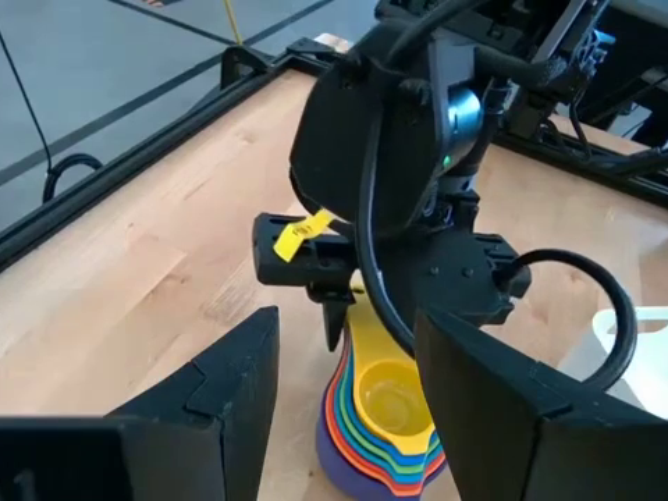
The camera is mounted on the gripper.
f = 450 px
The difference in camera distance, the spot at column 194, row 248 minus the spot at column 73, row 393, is 0.12m.
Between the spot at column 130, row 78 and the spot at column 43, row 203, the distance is 2.11m.
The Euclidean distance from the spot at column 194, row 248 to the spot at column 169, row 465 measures 0.39m.
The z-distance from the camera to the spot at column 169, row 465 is 0.04m.
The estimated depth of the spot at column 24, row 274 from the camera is 0.36m.
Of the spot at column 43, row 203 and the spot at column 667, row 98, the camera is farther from the spot at column 667, row 98.
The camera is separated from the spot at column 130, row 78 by 2.19m.
